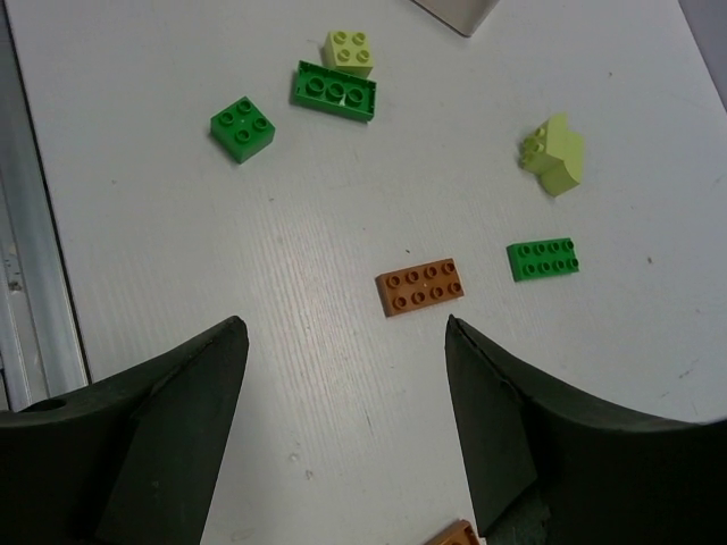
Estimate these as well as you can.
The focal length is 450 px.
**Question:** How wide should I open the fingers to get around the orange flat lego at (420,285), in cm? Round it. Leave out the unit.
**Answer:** 3

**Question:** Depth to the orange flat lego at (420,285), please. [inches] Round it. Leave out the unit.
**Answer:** 13

